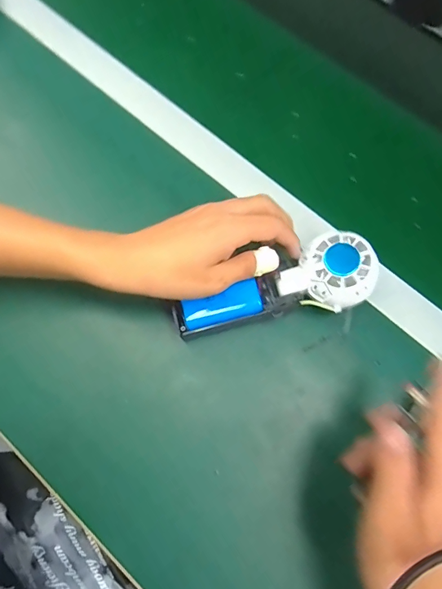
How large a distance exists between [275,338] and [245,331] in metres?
0.028

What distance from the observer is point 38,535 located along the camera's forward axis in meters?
0.380

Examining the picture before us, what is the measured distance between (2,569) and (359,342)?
0.347 metres

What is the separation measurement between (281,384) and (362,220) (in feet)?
0.866

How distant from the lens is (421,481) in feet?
0.741

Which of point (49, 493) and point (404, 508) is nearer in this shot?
point (404, 508)

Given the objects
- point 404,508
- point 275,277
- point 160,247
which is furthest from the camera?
point 275,277

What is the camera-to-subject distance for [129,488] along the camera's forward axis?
17.14 inches

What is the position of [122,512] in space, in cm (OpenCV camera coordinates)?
(-10.6, 23.5, 42.4)

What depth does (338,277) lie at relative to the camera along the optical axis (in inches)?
12.22

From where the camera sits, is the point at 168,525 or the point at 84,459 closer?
the point at 168,525

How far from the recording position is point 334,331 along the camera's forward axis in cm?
35.4

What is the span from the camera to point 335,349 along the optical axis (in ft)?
1.147

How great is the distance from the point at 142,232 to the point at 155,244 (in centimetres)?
1.8

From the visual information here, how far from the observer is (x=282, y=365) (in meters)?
0.351

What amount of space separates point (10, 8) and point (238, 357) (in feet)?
1.547

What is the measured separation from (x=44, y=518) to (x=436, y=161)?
0.585 m

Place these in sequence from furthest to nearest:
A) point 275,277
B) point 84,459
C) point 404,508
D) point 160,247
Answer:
point 84,459 → point 275,277 → point 160,247 → point 404,508

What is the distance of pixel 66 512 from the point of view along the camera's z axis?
0.392 m

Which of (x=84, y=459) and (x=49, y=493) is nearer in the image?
(x=49, y=493)

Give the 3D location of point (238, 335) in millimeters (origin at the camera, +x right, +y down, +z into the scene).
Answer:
(15, 37, 354)

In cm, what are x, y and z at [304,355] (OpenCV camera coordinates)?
(7.4, 5.4, 34.9)

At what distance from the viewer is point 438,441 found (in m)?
0.240
